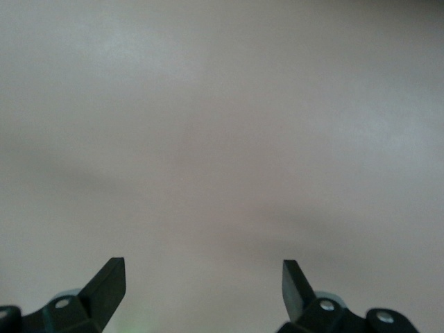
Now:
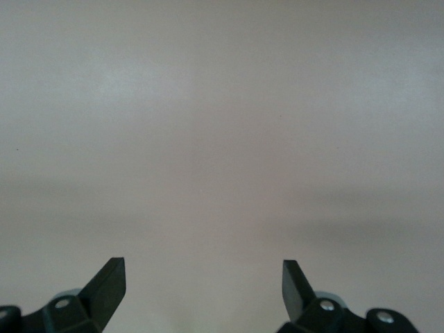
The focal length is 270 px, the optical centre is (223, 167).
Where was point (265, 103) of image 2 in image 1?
[269, 109]
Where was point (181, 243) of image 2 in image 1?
[146, 226]
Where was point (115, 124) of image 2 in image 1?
[111, 86]
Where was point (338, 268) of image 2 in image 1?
hidden
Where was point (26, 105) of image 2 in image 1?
[17, 37]
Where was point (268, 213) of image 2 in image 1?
[242, 218]
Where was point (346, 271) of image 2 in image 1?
hidden
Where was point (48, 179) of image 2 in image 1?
[21, 123]
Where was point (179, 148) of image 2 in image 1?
[171, 129]
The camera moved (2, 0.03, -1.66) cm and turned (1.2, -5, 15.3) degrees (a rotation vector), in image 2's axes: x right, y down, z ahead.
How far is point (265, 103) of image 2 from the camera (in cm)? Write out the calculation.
In image 1: (269, 109)
Lens distortion: small
Corrected for the turn = (269, 109) rotated by (-1.2, 5, -15.3) degrees = (277, 101)
Disparity in x = 277 - 265 = 12 px
Pixels from centre = 277 - 223 = 54 px
Depth = (focal length × move right - pixels from centre × move ahead) / disparity = (270 × 2 - 54 × (-1.66)) / 12 = (540 - (-89.64)) / 12 = 629.64 / 12 = 52.5 cm
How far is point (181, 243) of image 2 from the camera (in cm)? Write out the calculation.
In image 1: (146, 226)
Lens distortion: small
Corrected for the turn = (146, 226) rotated by (-1.2, 5, -15.3) degrees = (189, 246)
Disparity in x = 189 - 181 = 8 px, too small to triangulate
Depth ≈ 58.4 cm
